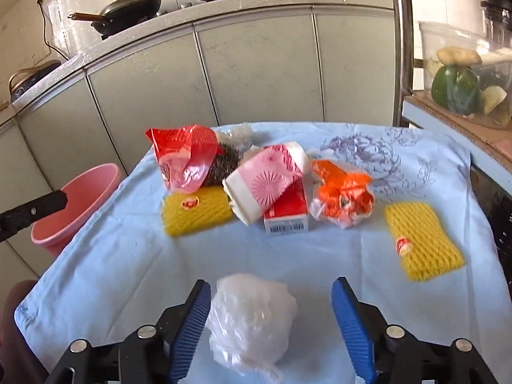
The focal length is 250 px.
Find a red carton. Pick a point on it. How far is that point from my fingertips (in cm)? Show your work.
Where the fingertips would meet: pixel (272, 287), depth ≈ 12.9 cm
Red carton: pixel (286, 217), depth ≈ 22.4 cm
Ahead = object depth − fingertip depth = 22.4 − 12.9 = 9.5 cm
Right of the fingertips ≈ 1.3 cm
Down from the fingertips ≈ -3.8 cm
Straight-line distance = √(ahead² + right² + down²) = √(9.5² + 1.3² + (-3.8)²) = 10.3 cm
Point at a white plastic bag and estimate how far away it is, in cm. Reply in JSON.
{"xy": [253, 312], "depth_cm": 13.2}
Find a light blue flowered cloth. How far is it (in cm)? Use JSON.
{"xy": [119, 272], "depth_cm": 22.8}
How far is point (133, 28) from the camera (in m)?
0.509
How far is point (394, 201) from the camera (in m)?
0.247
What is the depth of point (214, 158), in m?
0.275
